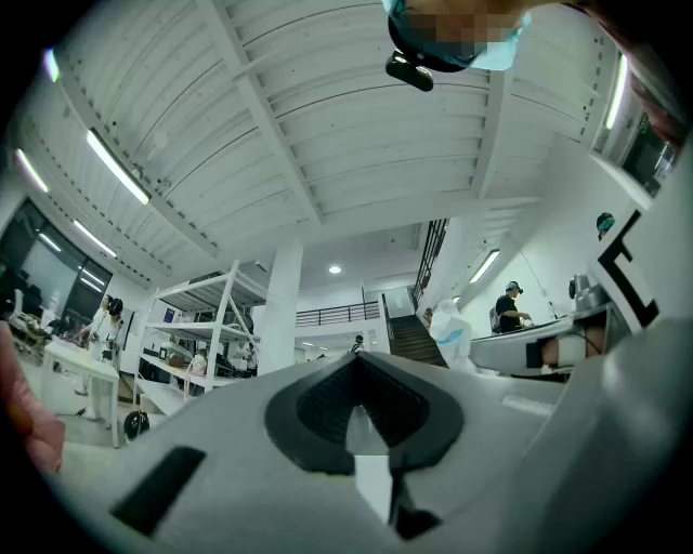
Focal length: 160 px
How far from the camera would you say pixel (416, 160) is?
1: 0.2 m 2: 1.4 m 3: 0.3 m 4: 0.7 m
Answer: 2
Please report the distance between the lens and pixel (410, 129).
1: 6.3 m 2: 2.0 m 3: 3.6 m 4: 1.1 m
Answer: 4
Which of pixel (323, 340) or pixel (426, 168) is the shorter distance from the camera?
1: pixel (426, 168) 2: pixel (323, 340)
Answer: 1
